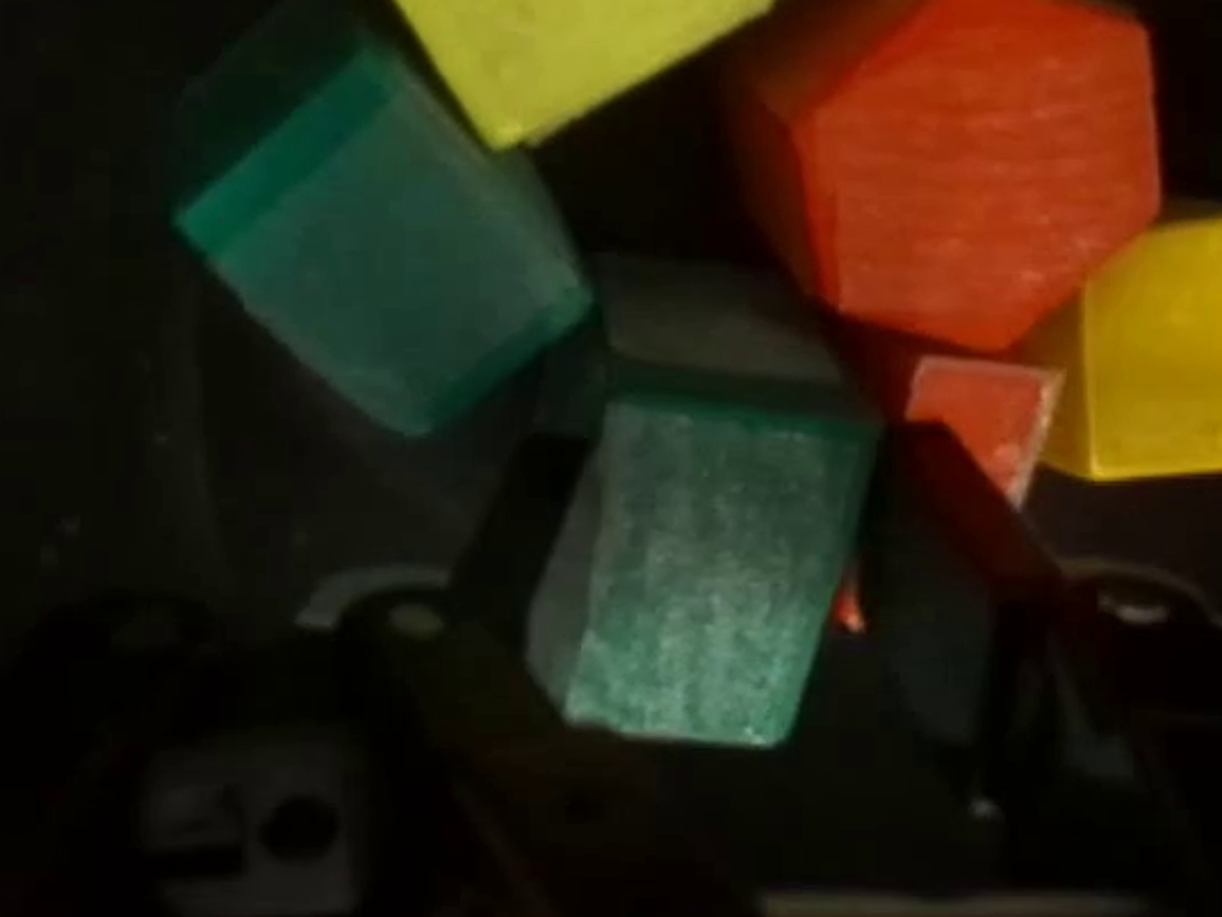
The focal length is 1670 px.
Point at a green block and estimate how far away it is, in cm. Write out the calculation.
Pixel: (372, 229)
Edges: (217, 66), (520, 369)
Size in pixels = √((520 - 217)² + (369 - 66)²) = 429 px
Physical size ≈ 4.2 cm
Distance = focal length × physical size / size in pixels = 1670 × 4.2 / 429 = 16.3 cm
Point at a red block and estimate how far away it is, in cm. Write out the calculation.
Pixel: (940, 80)
Edges: (730, 91), (1158, 205)
Size in pixels = √((1158 - 730)² + (205 - 91)²) = 443 px
Physical size ≈ 4.2 cm
Distance = focal length × physical size / size in pixels = 1670 × 4.2 / 443 = 15.8 cm
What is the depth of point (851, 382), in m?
0.169
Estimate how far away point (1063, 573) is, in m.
0.142
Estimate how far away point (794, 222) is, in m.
0.164
